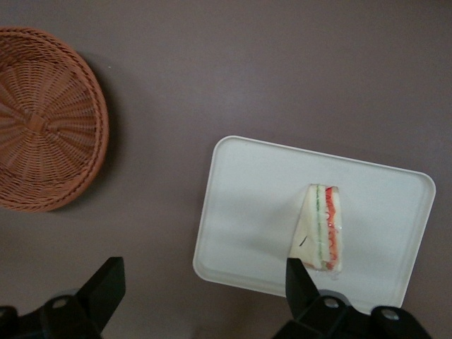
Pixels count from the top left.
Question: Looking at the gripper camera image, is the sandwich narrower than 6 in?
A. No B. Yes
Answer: B

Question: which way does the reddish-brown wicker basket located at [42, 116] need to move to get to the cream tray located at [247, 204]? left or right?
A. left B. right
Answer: B

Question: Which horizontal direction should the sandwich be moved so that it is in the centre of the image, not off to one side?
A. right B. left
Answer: B

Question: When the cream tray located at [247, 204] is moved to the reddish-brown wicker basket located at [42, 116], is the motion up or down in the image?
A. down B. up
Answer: B

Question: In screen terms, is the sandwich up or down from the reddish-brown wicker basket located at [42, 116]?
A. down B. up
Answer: A

